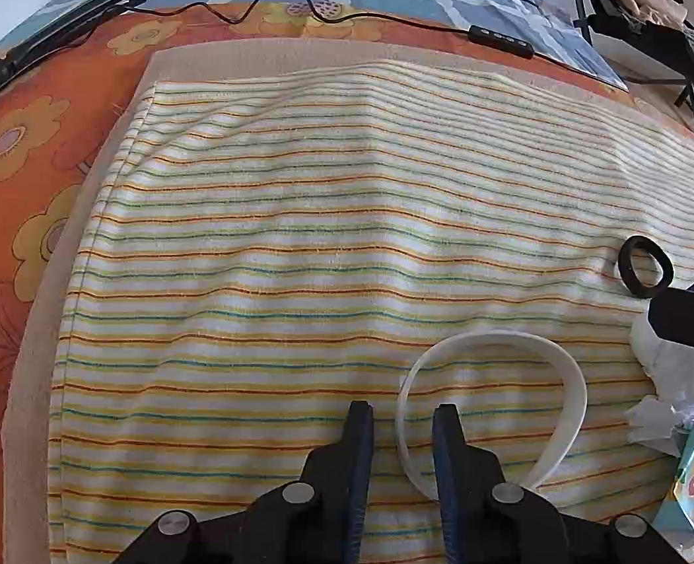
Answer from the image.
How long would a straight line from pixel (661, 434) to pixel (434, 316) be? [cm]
10.4 cm
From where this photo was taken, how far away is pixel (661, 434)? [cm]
11.4 cm
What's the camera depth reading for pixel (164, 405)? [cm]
11.7 cm
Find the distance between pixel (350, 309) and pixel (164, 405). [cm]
7.1 cm
